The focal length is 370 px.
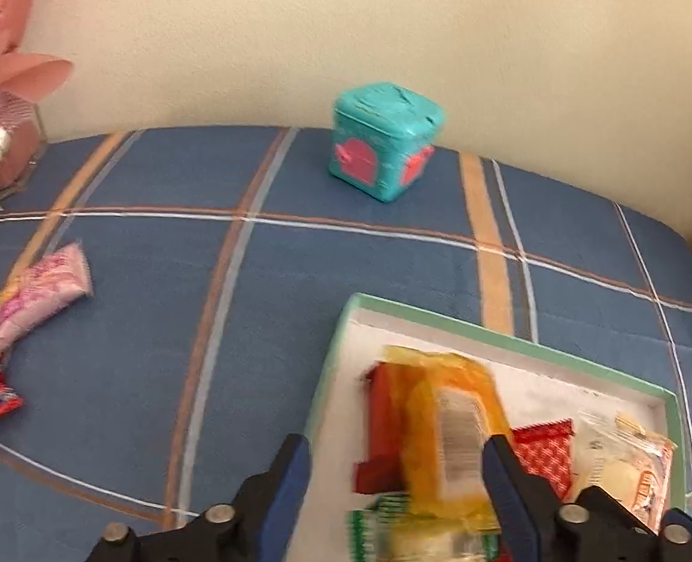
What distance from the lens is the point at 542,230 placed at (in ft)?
1.111

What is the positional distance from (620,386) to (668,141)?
38.9cm

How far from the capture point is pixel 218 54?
14.21 inches

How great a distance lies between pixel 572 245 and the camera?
336mm

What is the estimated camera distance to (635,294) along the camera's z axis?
1.024ft

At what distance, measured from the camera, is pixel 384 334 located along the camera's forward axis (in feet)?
0.819

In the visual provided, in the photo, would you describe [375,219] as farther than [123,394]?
Yes

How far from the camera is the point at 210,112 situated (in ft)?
1.367

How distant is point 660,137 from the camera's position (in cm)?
34.9

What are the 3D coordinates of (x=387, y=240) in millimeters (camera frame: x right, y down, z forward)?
(33, -33, 302)

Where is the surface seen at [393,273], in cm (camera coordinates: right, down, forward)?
(3.6, -0.6, 28.1)

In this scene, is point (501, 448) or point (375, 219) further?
point (375, 219)

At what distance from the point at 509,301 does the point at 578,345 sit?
0.072m

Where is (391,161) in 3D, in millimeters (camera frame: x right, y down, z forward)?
(35, -100, 298)

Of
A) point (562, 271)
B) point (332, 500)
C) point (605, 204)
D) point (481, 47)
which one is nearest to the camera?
point (332, 500)

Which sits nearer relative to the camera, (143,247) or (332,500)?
(332,500)

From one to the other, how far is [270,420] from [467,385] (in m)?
0.119

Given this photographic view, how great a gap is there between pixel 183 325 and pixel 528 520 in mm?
236

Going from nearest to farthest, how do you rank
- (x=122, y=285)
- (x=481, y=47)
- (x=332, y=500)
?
(x=332, y=500) < (x=122, y=285) < (x=481, y=47)

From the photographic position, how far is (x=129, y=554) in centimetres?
5.3

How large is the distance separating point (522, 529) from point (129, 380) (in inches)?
9.44

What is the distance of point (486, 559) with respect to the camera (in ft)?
0.431
